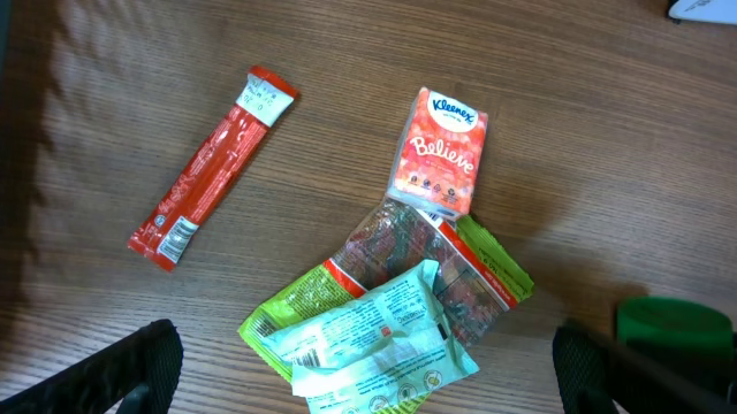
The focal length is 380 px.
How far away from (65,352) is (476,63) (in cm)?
35.9

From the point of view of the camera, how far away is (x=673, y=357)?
8.87 inches

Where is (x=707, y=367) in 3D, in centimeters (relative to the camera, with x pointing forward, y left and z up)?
(20.2, -18.4, -8.7)

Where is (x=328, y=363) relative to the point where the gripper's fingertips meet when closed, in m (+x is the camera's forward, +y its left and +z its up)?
(0.142, 0.025, -0.066)

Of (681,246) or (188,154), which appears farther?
(681,246)

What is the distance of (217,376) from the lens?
0.275 meters

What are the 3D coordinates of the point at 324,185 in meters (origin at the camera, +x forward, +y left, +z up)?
(0.269, 0.032, 0.016)

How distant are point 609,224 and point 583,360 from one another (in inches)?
10.35

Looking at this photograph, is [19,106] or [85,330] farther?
[85,330]

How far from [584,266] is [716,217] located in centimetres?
12.4

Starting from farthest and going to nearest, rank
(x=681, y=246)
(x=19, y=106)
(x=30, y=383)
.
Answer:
1. (x=681, y=246)
2. (x=30, y=383)
3. (x=19, y=106)

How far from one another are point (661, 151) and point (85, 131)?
42.7cm

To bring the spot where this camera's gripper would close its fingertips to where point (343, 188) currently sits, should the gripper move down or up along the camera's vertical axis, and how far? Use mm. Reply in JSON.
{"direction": "up", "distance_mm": 48}

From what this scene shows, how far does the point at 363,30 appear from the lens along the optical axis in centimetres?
26.0

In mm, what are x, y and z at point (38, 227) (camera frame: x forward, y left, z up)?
(249, 222, -13)

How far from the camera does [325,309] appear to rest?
10.27 inches

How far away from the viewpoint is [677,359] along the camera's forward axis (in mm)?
222

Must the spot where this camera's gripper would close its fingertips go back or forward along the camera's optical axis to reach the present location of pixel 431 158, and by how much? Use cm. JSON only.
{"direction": "forward", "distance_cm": 13.8}

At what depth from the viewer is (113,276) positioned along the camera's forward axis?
258mm

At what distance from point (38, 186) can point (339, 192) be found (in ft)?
0.656

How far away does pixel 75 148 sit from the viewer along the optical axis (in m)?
0.246

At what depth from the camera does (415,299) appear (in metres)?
0.239

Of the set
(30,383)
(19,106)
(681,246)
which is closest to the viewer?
(19,106)

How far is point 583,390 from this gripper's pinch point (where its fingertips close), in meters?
0.051

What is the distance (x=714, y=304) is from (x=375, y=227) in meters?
0.309

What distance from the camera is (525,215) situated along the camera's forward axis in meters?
0.290

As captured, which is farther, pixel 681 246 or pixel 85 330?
pixel 681 246
